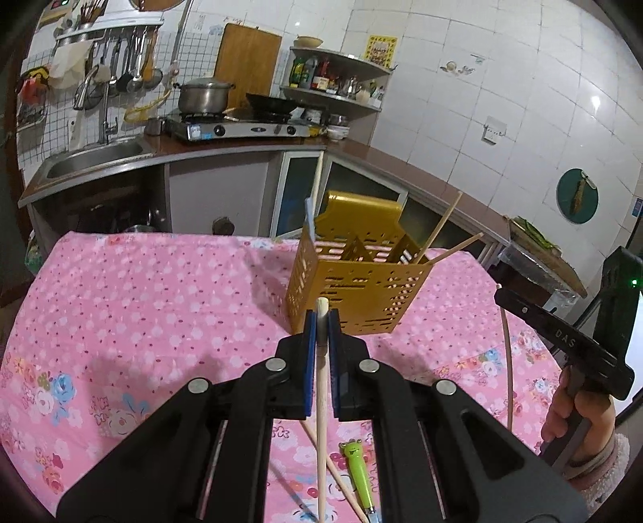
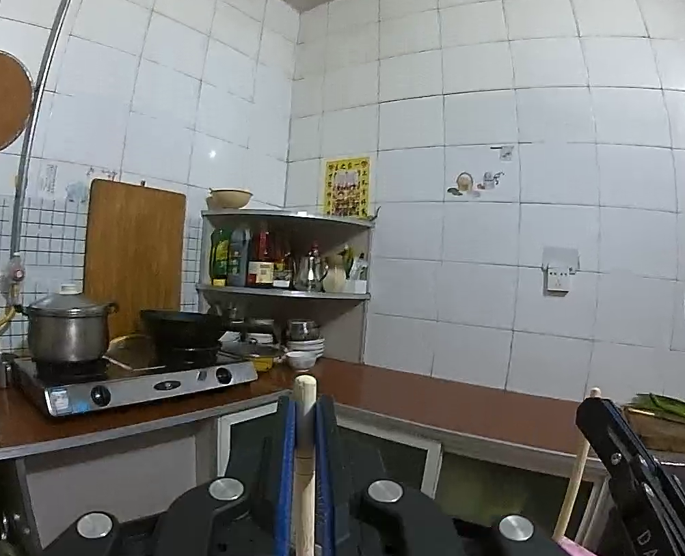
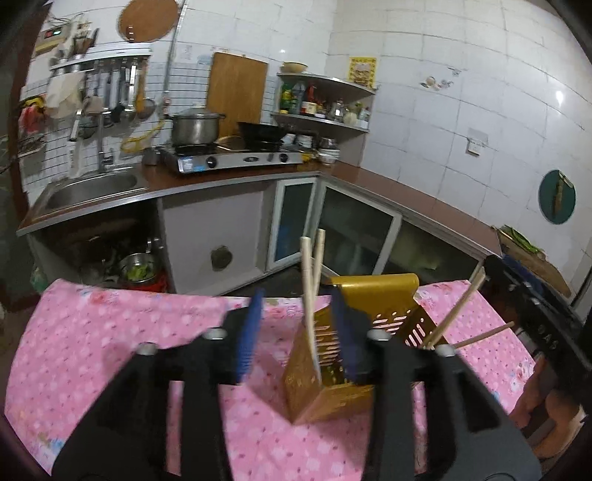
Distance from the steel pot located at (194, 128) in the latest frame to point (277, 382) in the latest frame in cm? Roughly 99.3 cm.
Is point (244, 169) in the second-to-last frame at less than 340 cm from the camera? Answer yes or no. Yes.
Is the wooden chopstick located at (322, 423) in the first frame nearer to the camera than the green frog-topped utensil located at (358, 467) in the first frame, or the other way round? The closer one is the wooden chopstick.
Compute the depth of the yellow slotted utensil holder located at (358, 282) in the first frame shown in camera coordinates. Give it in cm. I'd estimate 26.2 cm.
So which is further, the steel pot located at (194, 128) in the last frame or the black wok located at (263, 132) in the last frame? The black wok.
